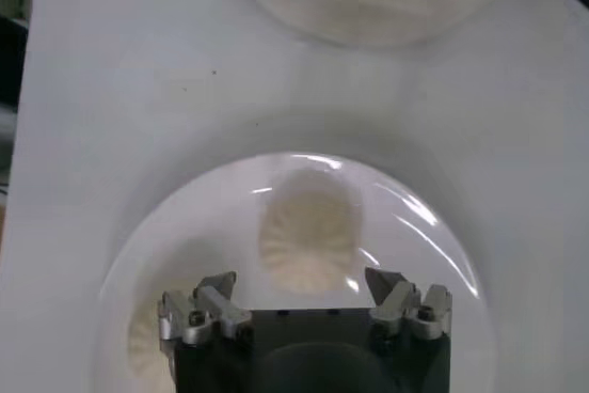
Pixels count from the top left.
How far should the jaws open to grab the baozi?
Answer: 8.3cm
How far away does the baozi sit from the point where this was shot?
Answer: 28.6cm
